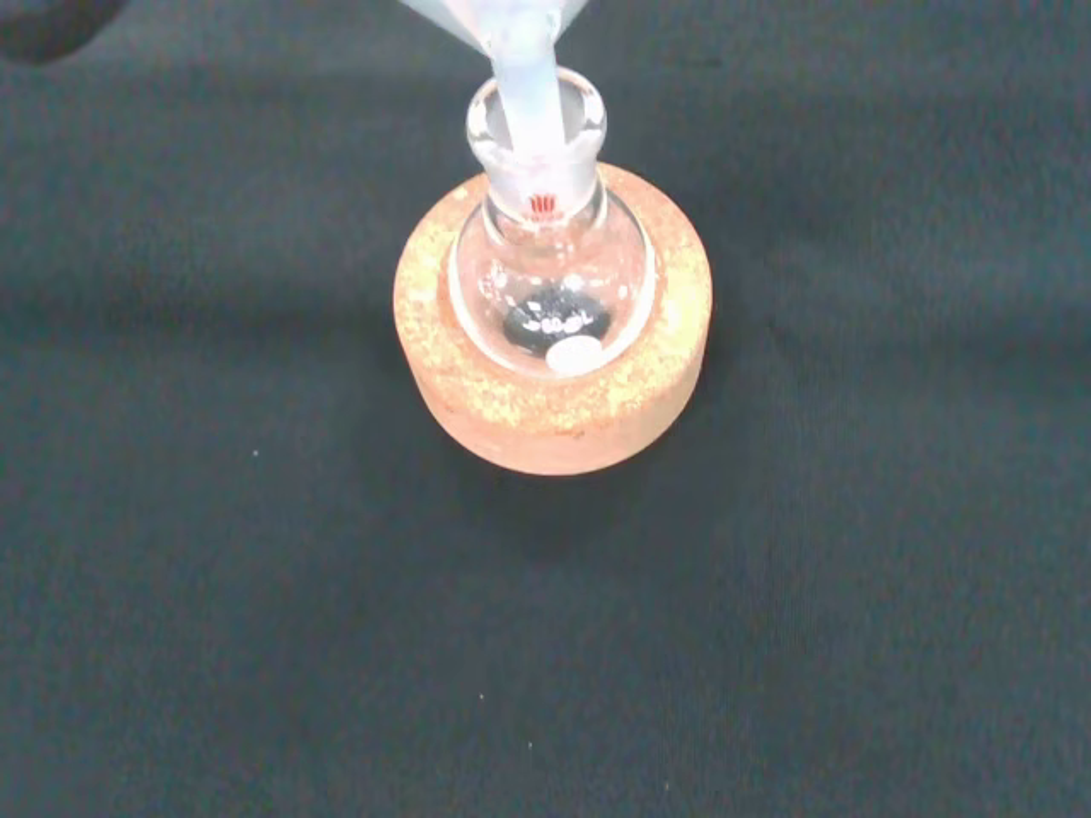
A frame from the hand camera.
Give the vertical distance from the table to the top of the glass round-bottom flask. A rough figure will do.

90 millimeters

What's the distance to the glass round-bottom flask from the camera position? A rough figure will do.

235 millimeters

